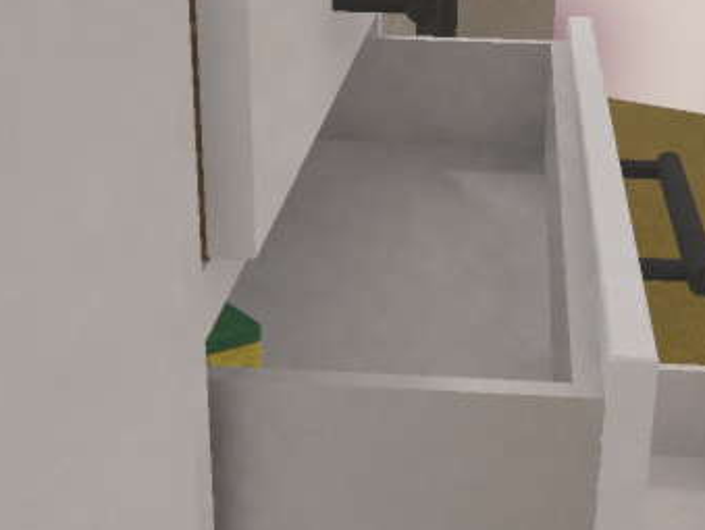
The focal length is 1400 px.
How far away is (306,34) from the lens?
41.4 centimetres

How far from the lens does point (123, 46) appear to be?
30.1cm

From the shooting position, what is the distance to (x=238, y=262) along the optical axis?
38.6 cm

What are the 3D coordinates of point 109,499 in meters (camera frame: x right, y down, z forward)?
(-0.060, 0.057, 0.342)

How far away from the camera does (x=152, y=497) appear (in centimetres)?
34.1

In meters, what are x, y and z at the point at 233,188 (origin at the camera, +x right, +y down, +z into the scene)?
(-0.028, -0.018, 0.338)

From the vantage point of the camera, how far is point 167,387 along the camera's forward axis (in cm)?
32.9

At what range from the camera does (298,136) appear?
0.406 metres

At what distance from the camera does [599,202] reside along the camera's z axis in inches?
17.80

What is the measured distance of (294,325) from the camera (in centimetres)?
52.8

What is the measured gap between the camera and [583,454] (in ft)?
1.166
